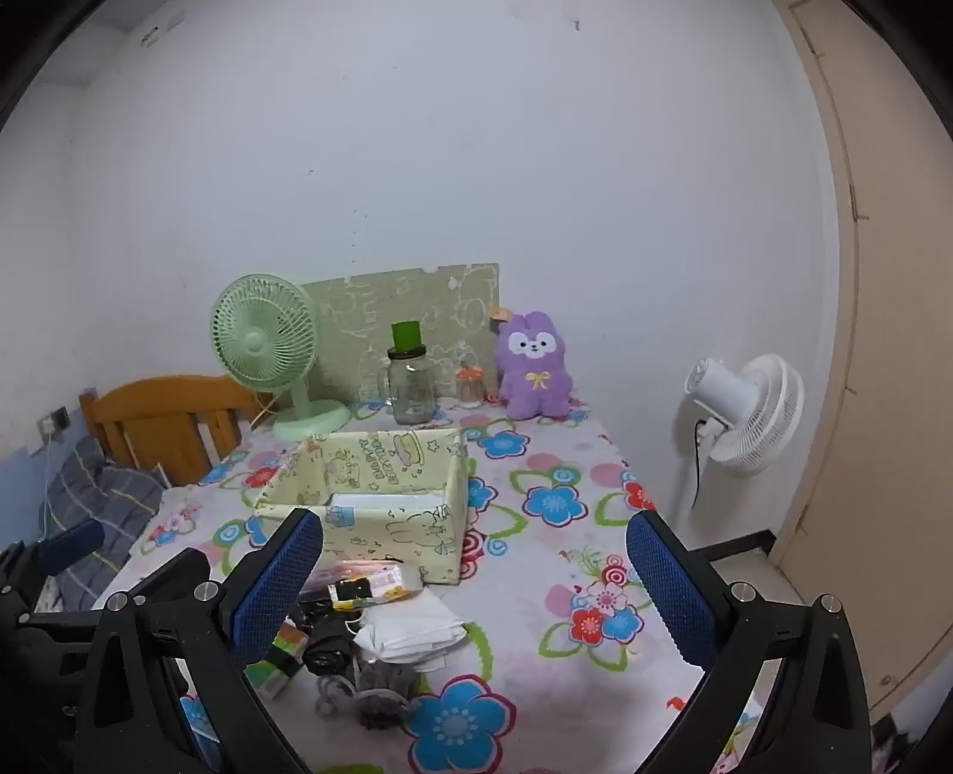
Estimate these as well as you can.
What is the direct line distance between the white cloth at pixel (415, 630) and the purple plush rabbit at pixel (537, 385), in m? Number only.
0.495
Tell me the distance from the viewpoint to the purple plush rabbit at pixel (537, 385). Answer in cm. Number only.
65.4
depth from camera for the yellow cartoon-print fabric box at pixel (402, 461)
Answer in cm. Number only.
43.7
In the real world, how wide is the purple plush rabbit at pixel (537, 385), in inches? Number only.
4.5
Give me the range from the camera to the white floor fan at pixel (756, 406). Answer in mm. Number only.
595
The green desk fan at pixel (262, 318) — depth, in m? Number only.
0.519
